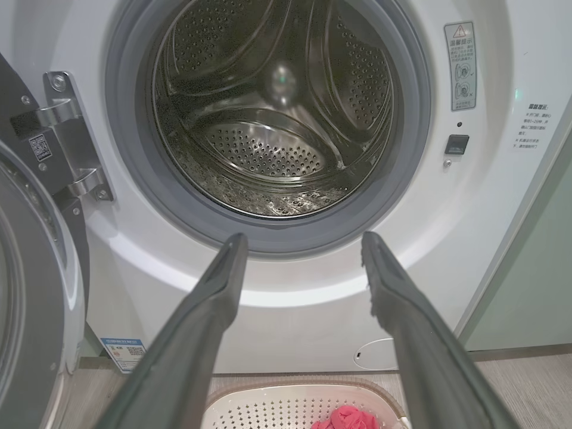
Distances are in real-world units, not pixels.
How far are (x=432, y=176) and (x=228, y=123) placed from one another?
50.7 centimetres

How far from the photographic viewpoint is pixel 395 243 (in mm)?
397

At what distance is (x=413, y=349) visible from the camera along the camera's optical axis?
0.217 ft

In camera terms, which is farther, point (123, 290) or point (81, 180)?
point (123, 290)

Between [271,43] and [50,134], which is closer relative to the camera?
[50,134]

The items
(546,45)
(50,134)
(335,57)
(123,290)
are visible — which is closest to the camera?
(546,45)

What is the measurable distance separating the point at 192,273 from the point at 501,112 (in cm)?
43.1

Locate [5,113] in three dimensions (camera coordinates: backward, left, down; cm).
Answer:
(-25.0, 23.3, -8.4)

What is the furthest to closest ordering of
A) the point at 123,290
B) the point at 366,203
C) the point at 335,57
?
1. the point at 335,57
2. the point at 123,290
3. the point at 366,203

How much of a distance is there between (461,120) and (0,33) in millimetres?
436

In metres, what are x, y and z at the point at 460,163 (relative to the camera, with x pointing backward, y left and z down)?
(-0.320, -0.201, -0.059)

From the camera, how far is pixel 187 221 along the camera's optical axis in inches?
15.20

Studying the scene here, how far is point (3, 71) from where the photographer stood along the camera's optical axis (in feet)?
0.793

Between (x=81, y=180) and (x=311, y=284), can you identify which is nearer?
(x=81, y=180)

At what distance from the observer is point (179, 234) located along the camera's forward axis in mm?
400

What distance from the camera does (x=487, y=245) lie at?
0.368 metres

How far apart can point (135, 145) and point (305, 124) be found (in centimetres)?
44.3

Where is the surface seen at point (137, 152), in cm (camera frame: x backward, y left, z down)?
(-33.1, 16.1, -6.7)

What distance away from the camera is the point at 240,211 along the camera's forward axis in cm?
46.7

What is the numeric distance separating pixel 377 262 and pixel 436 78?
26.2 centimetres

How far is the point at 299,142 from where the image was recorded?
717 mm

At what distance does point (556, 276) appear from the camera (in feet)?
1.351

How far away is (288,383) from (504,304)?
1.217 ft
